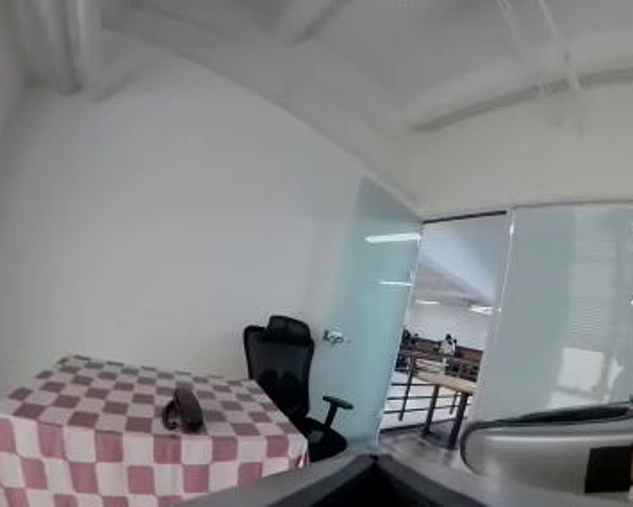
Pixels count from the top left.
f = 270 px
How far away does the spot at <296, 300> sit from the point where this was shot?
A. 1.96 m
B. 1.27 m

A

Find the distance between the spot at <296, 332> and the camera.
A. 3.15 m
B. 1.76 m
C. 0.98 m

B

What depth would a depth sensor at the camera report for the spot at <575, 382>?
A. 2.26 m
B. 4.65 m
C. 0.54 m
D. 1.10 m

D

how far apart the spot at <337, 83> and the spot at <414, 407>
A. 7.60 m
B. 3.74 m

B

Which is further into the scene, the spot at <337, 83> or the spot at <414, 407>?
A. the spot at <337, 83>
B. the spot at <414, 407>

B

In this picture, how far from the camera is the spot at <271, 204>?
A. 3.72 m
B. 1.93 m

B

